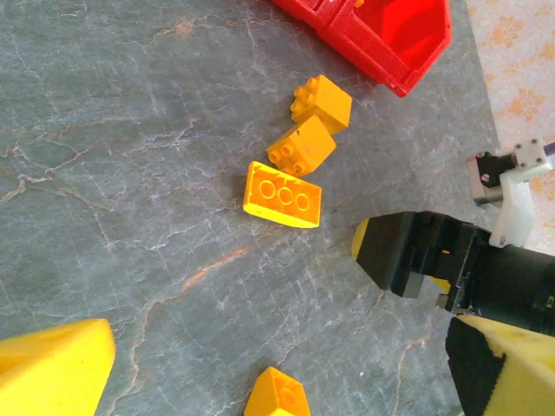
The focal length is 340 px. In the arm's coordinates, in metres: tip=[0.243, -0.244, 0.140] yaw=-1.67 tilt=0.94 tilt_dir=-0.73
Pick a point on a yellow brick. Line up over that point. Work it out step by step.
Yellow brick: pixel (321, 97)
Spot straight below the gripper: (137, 316)
Offset right in the image ≈ 0.118 m
Offset up in the image ≈ 0.166 m
Image right, in the arm's axes = (cos(yaw), sin(yaw)) = (cos(-1.67), sin(-1.67)) = (-0.099, -0.995)
Image up, in the arm's axes = (-sin(yaw), cos(yaw)) = (0.995, -0.099)
Move = offset right × image right + offset up × image up = 0.118 × (-0.099, -0.995) + 0.166 × (0.995, -0.099) = (0.153, -0.134) m
Goal = tip + move = (0.243, -0.244) + (0.153, -0.134) = (0.396, -0.378) m
Distance to move = √(0.153² + (-0.134)²) = 0.203 m
Lined up before moving (within 0.02 m)? 0.203 ≥ 0.02, so no
